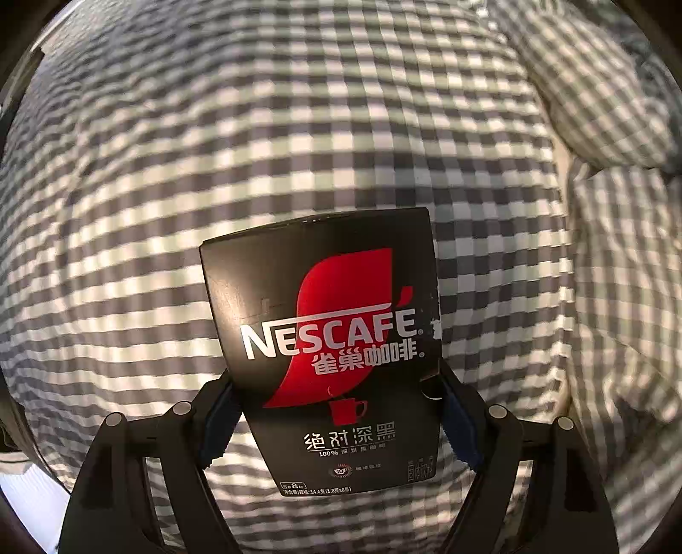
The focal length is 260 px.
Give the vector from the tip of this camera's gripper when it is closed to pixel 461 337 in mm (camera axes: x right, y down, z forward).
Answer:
(75, -4, 23)

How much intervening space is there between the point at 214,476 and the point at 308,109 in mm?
266

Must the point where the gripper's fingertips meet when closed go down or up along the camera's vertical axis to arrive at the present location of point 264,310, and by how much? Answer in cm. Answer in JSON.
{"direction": "up", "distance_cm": 2.8}

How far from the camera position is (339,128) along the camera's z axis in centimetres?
13.8

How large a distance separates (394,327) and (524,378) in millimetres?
144

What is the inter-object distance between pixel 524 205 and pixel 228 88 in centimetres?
21.5

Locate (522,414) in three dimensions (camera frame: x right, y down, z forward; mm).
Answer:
(147, 104, 158)

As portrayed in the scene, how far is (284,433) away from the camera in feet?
0.314

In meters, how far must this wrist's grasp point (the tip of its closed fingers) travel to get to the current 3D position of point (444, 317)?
0.066

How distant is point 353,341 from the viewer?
0.092 meters

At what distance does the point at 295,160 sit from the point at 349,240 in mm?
82

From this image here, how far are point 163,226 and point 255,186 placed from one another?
2.55 inches

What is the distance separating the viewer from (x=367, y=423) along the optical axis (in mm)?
96

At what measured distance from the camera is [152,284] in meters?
0.136

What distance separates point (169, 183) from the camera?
13.1 cm

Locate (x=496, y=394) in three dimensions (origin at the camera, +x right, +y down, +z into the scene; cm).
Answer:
(11.4, 8.0, 15.7)

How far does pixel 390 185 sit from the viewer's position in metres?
0.142

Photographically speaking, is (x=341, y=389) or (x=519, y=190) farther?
(x=519, y=190)

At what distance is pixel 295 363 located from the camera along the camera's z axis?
0.301ft

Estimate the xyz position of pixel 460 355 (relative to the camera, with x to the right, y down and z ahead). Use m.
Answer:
(0.077, 0.045, 0.154)

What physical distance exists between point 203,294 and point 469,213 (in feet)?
0.552

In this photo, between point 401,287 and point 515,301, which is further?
point 515,301

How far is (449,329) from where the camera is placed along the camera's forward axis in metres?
0.151

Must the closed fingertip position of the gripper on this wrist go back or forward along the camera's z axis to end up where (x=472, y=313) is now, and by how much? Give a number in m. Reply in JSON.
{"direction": "forward", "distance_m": 0.022}

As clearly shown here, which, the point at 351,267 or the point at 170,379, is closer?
the point at 351,267
